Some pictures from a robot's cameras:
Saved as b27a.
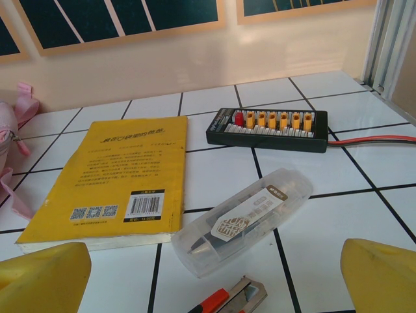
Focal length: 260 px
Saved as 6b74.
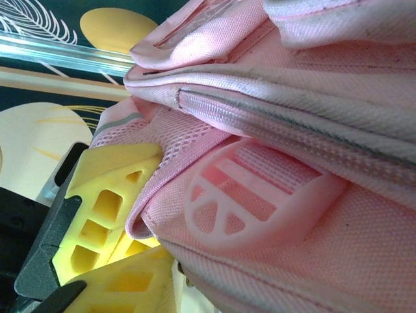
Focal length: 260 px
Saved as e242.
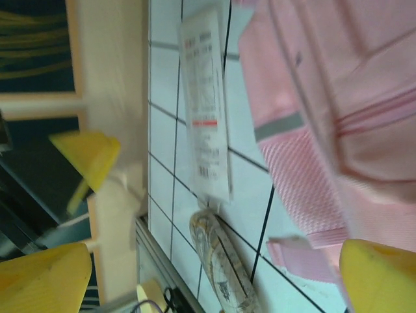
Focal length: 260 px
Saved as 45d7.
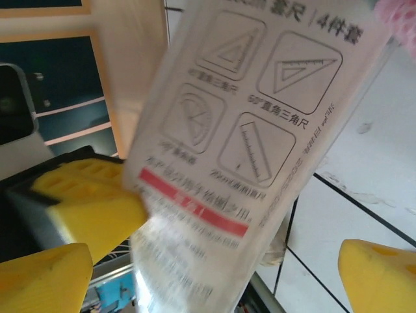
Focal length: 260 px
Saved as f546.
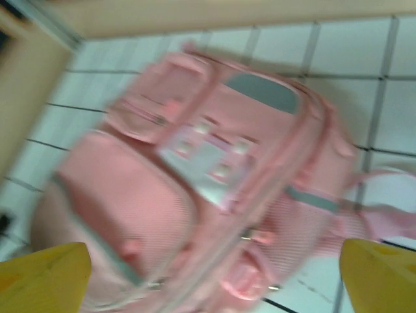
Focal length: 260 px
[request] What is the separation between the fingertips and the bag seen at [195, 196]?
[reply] About 183mm
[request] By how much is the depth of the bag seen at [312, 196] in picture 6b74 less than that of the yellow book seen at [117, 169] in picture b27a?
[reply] 226mm
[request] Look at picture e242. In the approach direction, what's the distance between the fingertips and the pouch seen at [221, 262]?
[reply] About 151mm
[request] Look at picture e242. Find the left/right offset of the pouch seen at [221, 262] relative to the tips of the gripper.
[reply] Right: 13mm
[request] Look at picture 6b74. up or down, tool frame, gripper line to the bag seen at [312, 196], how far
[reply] Up: 34mm
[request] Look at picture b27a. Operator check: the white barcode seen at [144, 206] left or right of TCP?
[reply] Left
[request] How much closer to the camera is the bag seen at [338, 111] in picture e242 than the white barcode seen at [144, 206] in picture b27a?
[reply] 120mm
